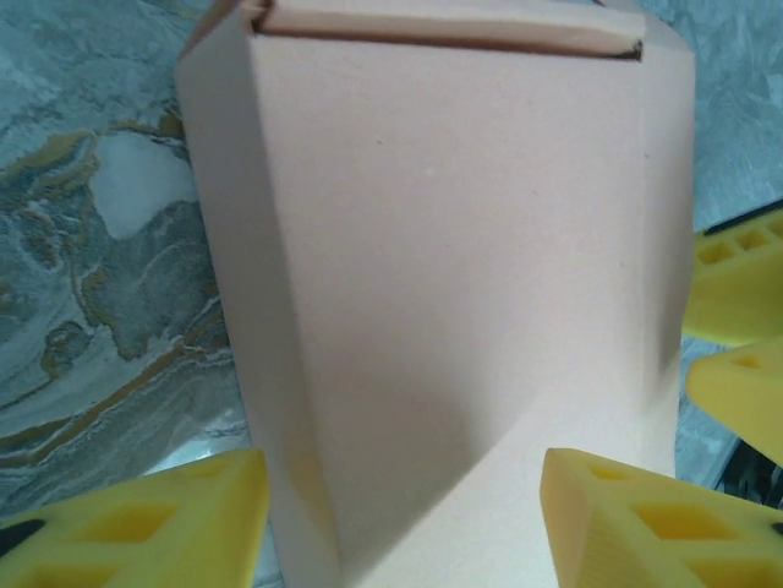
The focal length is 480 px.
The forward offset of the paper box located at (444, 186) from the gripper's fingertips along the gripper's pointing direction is 1.2 centimeters.
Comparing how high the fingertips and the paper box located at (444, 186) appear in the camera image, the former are lower.
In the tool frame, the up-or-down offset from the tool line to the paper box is 5.3 centimeters up.
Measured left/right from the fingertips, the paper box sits 0.7 centimeters right.
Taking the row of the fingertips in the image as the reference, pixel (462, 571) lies below it.
